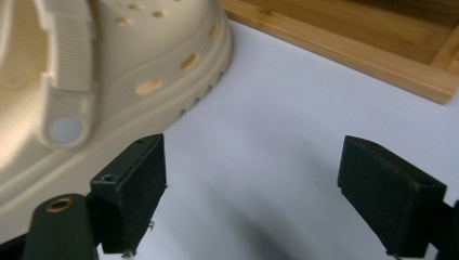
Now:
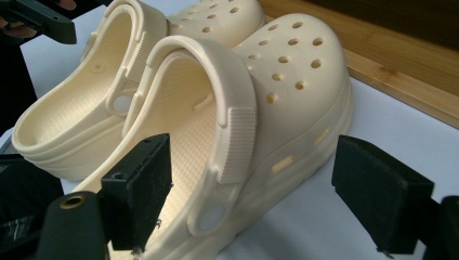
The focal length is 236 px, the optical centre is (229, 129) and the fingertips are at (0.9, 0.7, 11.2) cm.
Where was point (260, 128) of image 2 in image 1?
[104, 44]
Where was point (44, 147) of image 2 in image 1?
out of view
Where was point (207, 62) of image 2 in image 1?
out of view
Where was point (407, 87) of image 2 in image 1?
[279, 23]
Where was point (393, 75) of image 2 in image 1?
[268, 15]
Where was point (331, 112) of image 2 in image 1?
[196, 40]
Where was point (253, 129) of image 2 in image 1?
[87, 39]
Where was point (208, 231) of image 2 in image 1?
[66, 144]
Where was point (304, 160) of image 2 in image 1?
[176, 87]
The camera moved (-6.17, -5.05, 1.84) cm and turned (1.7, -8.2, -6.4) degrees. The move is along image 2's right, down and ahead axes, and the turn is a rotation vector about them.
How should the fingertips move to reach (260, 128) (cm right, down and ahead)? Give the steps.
Match in image 1: (104, 44)
Lens distortion: small
With the camera's turn undone = (104, 44) rotated by (-1.7, 8.2, 6.4) degrees = (154, 46)
Parallax in x = 154 - 260 = -106 px
Pixels from centre = 154 - 229 = -75 px
Depth = (focal length * move right - pixels from centre * move ahead) / parallax = (236 * (-6.17) - (-75) * 1.84) / (-106) = (-1456.12 - (-138)) / (-106) = -1318.12 / (-106) = 12.4 cm
Right of the camera = (x - centre x) * depth / focal length = (260 - 229) * 12.4 / 236 = 1.6 cm
Down from the camera = (y - centre y) * depth / focal length = (128 - 129) * 12.4 / 236 = -0.1 cm
From the fingertips = (right, down, depth) - fingertips = (1.6, -0.1, 12.4) - (0.9, 0.7, 11.2) = (0.7, -0.8, 1.2) cm
Would the fingertips close on that exact spot? maybe
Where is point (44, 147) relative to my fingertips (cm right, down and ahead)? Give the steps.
Match in image 1: out of view, so can't triangulate
Estimated depth: about 18.6 cm
Right of the camera = (x - centre x) * depth / focal length = (44 - 229) * 18.6 / 236 = -14.6 cm
Down from the camera = (y - centre y) * depth / focal length = (147 - 129) * 18.6 / 236 = 1.4 cm
From the fingertips = (right, down, depth) - fingertips = (-14.6, 1.4, 18.6) - (0.9, 0.7, 11.2) = (-15.5, 0.7, 7.4) cm
Would the fingertips close on that exact spot? no
